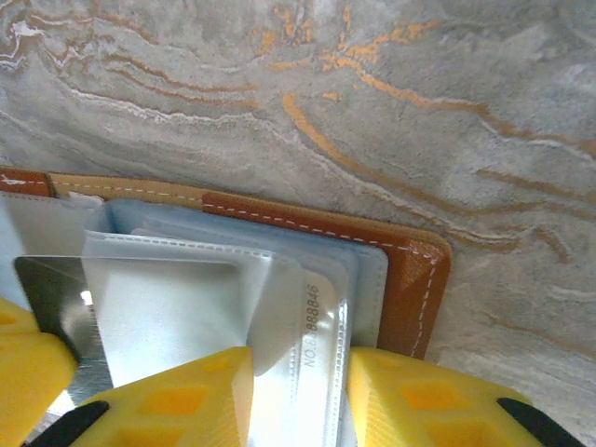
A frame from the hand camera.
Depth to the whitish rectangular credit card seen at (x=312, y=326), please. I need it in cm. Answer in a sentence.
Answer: Relative to the camera, the whitish rectangular credit card seen at (x=312, y=326) sits at a depth of 8.1 cm.
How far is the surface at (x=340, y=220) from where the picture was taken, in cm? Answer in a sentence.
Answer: The estimated depth of the surface at (x=340, y=220) from the camera is 7.9 cm.
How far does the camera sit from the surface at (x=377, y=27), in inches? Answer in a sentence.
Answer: The surface at (x=377, y=27) appears at a camera distance of 2.4 in.
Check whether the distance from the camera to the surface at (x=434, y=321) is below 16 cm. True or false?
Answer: true
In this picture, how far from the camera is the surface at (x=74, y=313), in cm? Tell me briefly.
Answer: The depth of the surface at (x=74, y=313) is 9.1 cm.
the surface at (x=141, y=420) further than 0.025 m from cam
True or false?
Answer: true
